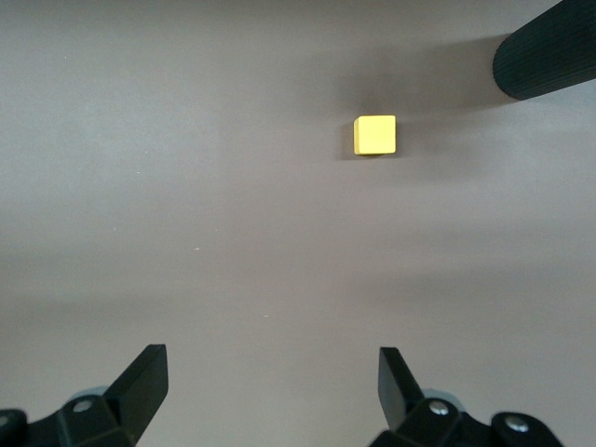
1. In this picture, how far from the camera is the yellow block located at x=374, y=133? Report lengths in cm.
48.3 centimeters
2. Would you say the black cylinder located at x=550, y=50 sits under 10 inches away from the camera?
no
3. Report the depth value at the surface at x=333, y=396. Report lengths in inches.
23.5 inches
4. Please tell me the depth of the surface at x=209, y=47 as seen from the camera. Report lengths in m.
0.516 meters
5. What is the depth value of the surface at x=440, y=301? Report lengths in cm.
57.2 centimeters
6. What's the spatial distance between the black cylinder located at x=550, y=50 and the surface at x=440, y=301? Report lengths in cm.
36.5 centimeters
